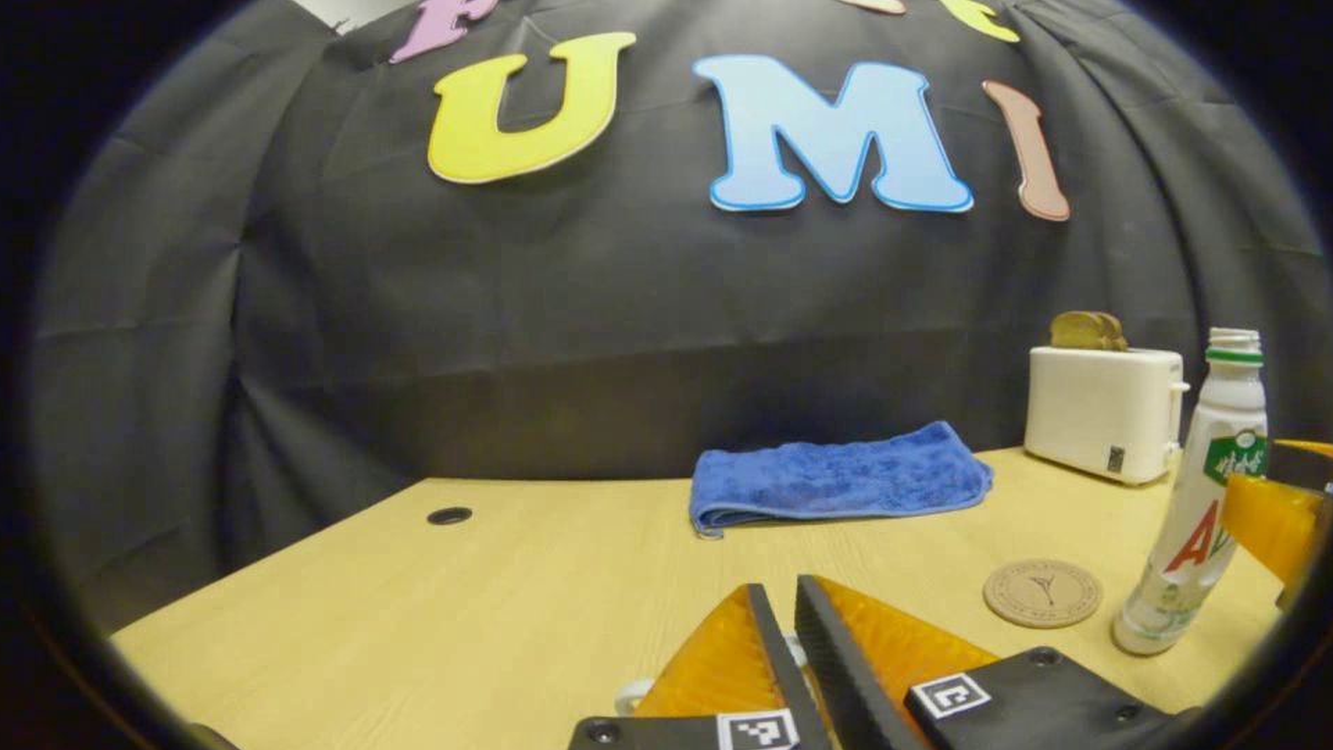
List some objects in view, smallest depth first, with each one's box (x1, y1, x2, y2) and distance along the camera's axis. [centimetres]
1. blue towel: [690, 421, 993, 538]; 44.3 cm
2. blue letter M: [693, 56, 973, 212]; 50.2 cm
3. yellow letter U: [428, 32, 635, 185]; 52.6 cm

